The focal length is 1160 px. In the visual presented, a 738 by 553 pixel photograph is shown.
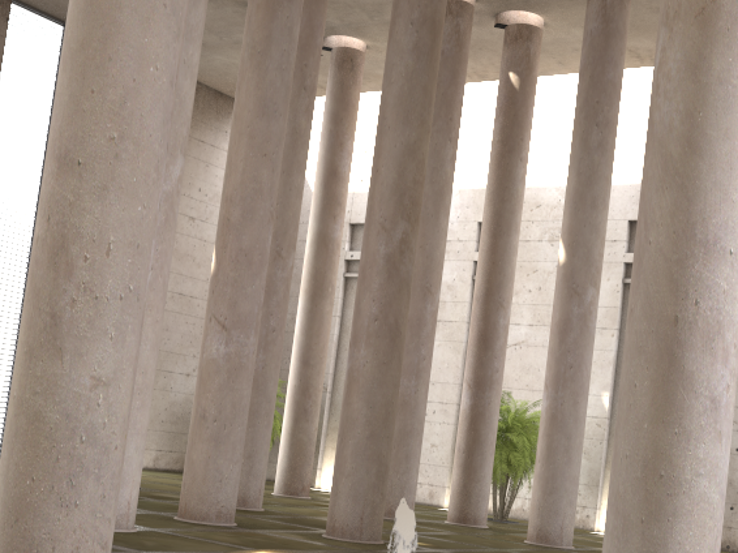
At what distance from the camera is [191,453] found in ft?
53.2

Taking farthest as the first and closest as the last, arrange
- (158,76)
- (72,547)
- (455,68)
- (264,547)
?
(455,68) > (264,547) > (158,76) > (72,547)

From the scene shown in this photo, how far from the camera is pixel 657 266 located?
7.93 metres

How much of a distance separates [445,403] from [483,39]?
917 centimetres

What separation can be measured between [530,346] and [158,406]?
10004 mm

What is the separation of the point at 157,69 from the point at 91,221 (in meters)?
1.14

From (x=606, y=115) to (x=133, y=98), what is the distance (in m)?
14.2

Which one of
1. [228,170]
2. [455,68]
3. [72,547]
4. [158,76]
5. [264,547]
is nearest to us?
[72,547]

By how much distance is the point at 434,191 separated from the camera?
22.7 metres

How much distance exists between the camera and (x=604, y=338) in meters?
27.1

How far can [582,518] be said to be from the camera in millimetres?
26564

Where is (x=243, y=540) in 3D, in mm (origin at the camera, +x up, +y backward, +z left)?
(-3277, -14232, 1562)

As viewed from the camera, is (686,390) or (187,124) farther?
(187,124)

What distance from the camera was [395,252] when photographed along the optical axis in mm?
16508

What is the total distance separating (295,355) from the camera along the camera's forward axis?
2598 centimetres

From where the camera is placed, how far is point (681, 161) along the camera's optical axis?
26.2 feet

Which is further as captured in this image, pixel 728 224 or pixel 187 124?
pixel 187 124

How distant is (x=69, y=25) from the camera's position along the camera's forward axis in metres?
8.01

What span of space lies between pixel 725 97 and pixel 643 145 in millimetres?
20057

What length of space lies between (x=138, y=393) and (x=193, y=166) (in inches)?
731

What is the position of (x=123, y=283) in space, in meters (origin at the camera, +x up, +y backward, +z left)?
(-0.05, -7.73, 1.63)

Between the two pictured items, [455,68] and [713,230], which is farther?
[455,68]

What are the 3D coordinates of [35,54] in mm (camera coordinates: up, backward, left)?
(5215, -27939, 7844)
